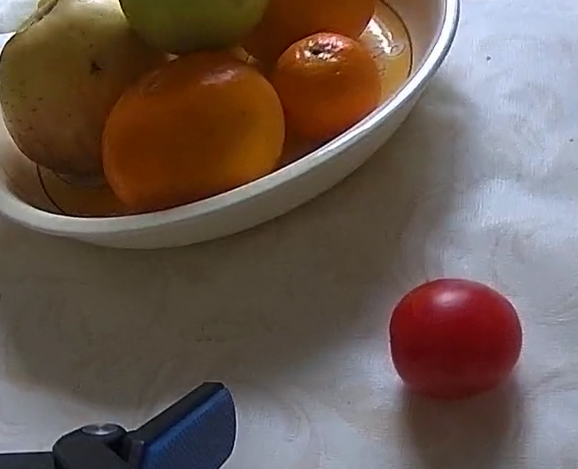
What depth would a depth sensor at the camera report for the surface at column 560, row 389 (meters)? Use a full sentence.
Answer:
The surface at column 560, row 389 is at a depth of 0.153 m.
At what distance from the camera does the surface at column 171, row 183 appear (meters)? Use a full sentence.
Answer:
In camera coordinates, the surface at column 171, row 183 has a depth of 0.187 m.
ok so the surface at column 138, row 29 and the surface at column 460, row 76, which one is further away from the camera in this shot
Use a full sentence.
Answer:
Between the surface at column 138, row 29 and the surface at column 460, row 76, the more distant from the lens is the surface at column 460, row 76.
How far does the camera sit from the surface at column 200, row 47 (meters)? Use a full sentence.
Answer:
The surface at column 200, row 47 appears at a camera distance of 0.200 m.
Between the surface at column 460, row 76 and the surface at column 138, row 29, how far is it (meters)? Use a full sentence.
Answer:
The surface at column 138, row 29 and the surface at column 460, row 76 are 0.118 m apart.
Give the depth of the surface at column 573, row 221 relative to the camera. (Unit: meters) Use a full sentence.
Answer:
Looking through the camera, the surface at column 573, row 221 is about 0.184 m away.
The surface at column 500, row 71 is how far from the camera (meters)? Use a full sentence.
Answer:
The camera depth at the surface at column 500, row 71 is 0.233 m.
